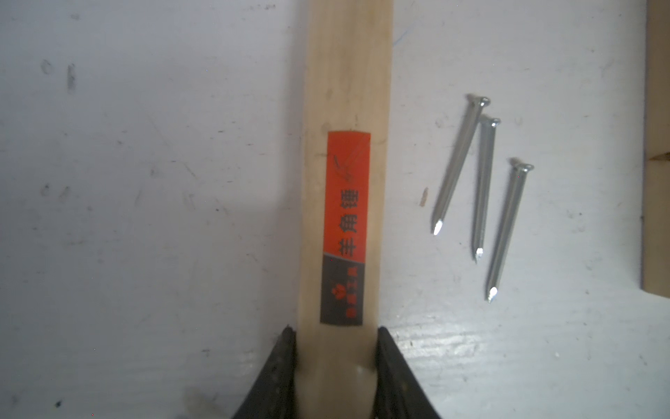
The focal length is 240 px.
Compute the distance between the fingertips and the orange-and-black label located at [344, 224]. A rough figure will do.
5 cm.
